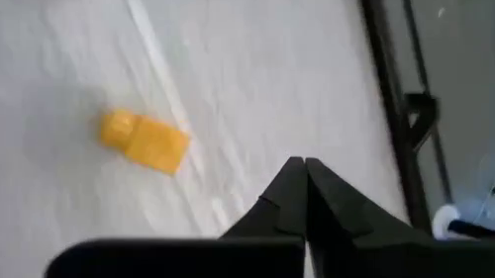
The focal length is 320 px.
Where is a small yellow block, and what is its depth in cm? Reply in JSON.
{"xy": [152, 143], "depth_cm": 22.5}
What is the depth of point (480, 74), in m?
2.07
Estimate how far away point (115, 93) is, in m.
0.24
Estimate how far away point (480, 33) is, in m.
2.06
